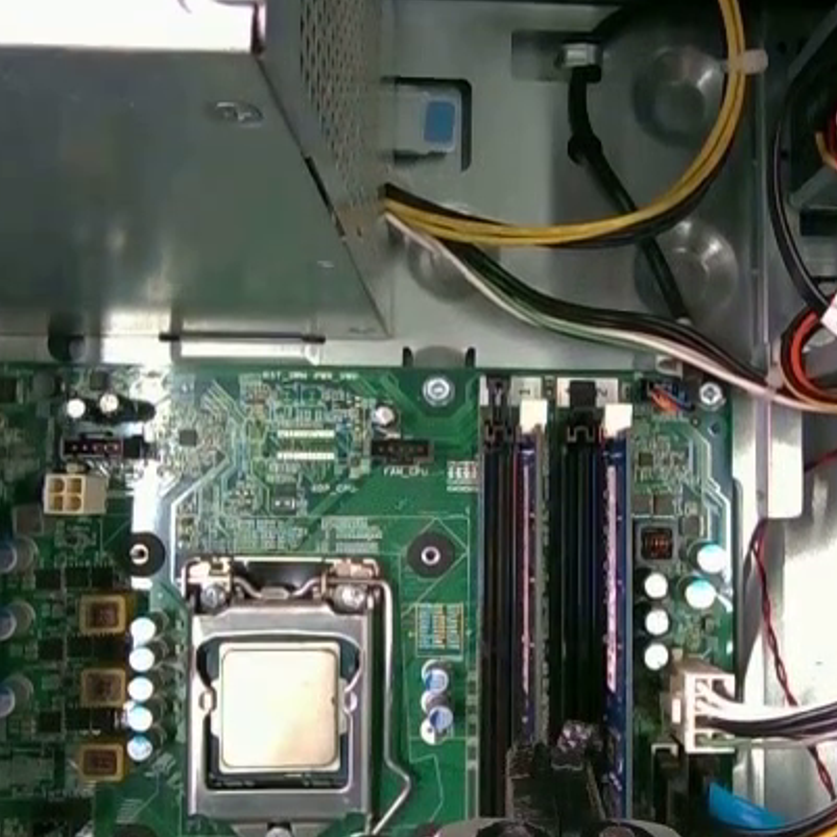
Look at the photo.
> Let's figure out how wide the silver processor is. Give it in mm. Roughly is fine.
31 mm
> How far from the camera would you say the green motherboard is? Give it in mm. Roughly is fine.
218 mm
